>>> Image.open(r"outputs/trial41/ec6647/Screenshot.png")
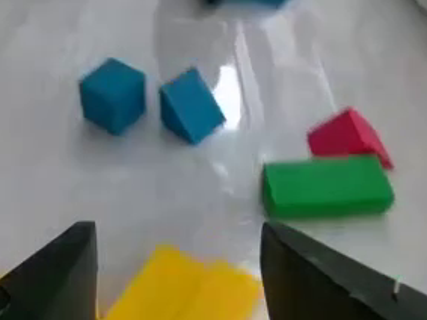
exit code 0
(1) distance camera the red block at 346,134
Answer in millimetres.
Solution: Roughly 282 mm.
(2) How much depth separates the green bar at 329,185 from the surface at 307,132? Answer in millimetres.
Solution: Roughly 46 mm.
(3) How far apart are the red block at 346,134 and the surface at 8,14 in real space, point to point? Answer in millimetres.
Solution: Roughly 287 mm.
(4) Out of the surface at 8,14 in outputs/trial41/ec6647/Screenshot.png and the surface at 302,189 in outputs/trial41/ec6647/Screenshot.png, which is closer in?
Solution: The surface at 302,189 in outputs/trial41/ec6647/Screenshot.png.
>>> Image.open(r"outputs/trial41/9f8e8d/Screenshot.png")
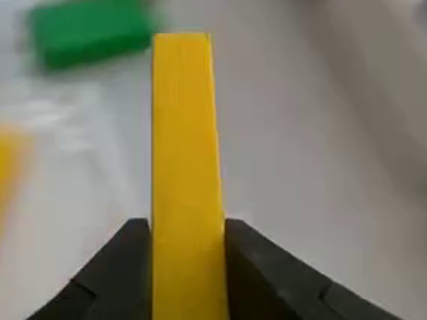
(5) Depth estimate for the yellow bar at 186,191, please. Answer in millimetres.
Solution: Roughly 99 mm.
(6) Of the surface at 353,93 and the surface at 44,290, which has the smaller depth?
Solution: The surface at 44,290.
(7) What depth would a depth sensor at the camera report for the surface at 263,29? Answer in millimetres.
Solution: Roughly 263 mm.
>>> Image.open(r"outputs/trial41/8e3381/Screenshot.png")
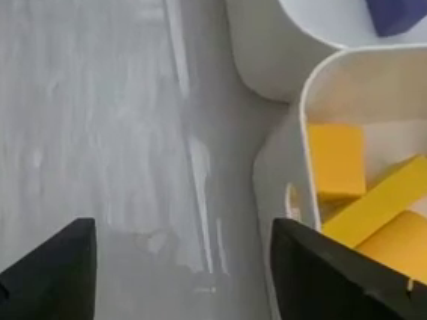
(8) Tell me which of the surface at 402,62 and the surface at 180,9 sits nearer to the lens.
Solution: The surface at 402,62.
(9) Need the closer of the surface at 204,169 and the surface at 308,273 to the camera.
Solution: The surface at 308,273.
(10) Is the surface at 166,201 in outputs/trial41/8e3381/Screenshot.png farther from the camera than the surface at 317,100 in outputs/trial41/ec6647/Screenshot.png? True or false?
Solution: False.
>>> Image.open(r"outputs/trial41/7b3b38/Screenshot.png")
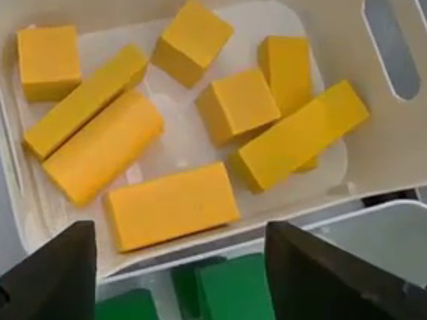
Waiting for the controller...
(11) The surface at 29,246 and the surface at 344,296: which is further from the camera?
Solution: The surface at 29,246.
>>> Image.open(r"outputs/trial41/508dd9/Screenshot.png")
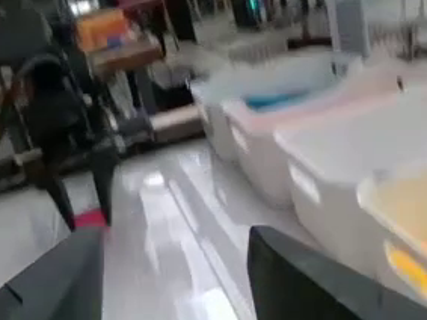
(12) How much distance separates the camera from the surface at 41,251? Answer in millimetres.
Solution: Roughly 495 mm.
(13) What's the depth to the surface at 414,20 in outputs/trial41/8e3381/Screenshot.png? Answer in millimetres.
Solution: Roughly 249 mm.
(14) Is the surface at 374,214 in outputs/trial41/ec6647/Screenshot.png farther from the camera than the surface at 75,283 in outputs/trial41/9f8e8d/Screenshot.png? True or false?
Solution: True.
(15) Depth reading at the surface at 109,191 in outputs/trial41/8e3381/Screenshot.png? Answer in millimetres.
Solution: Roughly 224 mm.
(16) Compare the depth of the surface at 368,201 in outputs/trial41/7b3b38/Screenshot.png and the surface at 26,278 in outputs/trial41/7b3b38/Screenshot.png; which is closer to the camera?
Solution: The surface at 26,278 in outputs/trial41/7b3b38/Screenshot.png.
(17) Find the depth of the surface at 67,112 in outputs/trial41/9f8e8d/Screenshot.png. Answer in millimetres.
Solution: Roughly 206 mm.
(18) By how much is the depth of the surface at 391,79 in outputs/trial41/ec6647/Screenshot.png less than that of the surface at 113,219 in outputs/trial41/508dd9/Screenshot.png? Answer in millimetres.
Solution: 193 mm.
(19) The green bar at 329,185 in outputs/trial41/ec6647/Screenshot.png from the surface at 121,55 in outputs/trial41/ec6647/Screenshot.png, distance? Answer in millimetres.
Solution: Roughly 180 mm.
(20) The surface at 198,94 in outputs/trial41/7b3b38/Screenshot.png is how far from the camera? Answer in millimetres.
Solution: Roughly 283 mm.
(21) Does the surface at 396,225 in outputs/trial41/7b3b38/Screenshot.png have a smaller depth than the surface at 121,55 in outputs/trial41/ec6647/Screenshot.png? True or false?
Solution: True.
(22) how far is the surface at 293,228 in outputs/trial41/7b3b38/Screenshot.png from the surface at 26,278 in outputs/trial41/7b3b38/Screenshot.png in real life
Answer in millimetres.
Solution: Roughly 54 mm.
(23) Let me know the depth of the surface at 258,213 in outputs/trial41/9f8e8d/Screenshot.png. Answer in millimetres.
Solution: Roughly 209 mm.
